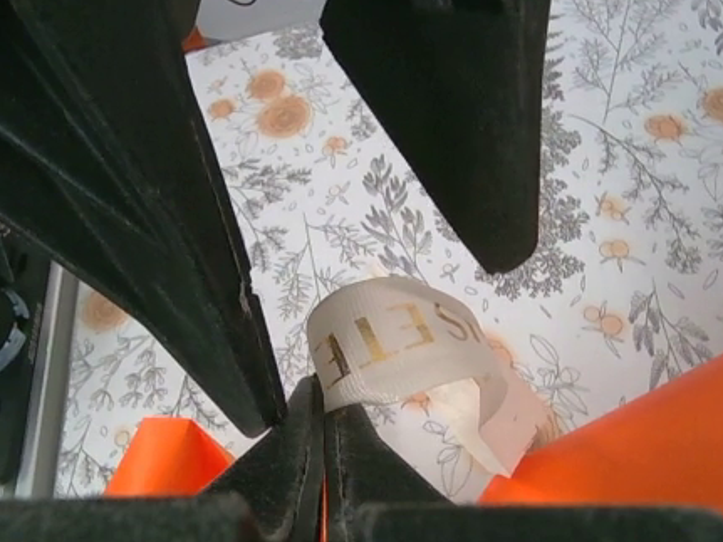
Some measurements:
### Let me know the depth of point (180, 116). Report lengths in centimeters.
Depth: 8.5 cm.

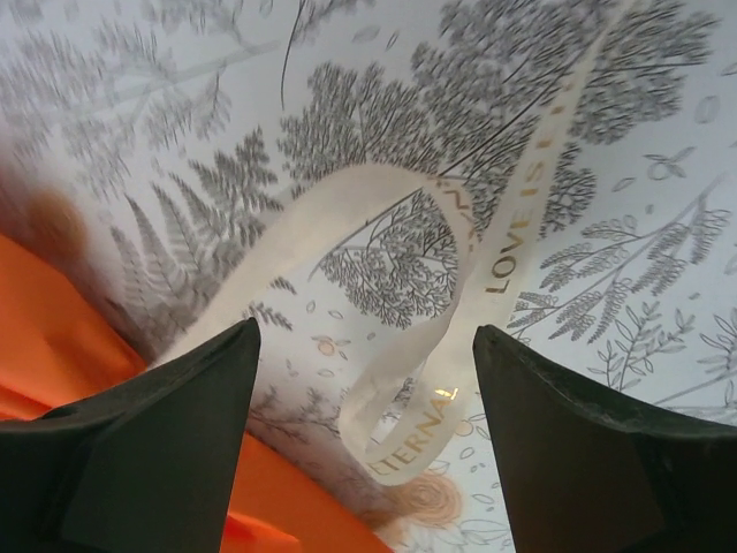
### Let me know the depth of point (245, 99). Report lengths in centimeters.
Depth: 17.8 cm.

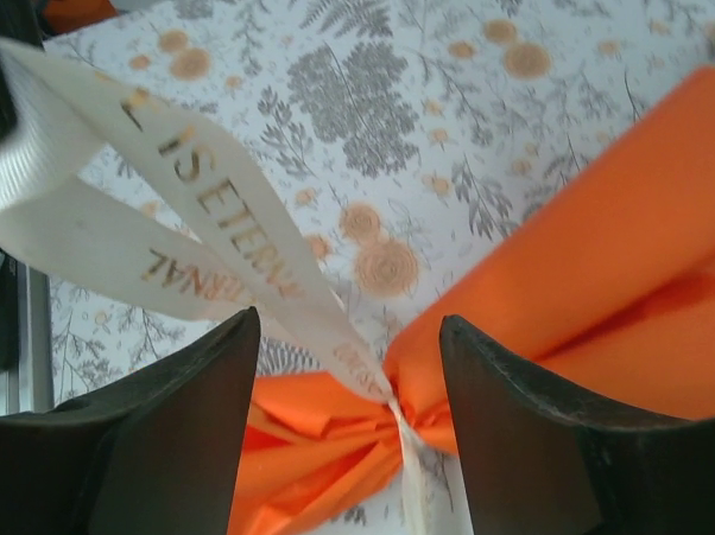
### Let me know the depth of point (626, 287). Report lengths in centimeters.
Depth: 22.9 cm.

